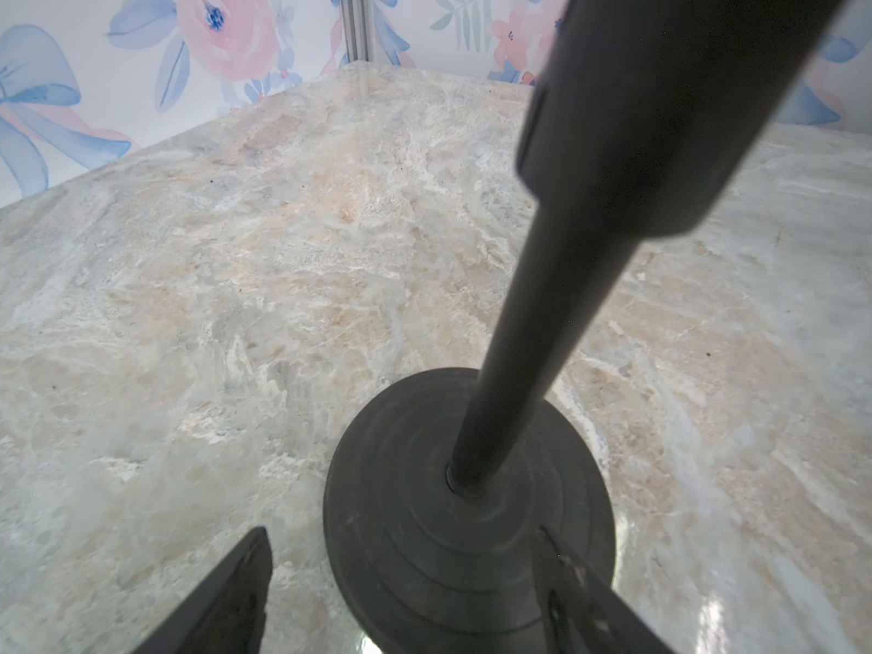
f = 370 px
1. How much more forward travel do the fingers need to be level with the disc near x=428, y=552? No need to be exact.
2 centimeters
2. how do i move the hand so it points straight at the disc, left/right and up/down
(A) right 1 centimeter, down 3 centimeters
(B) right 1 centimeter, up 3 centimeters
A
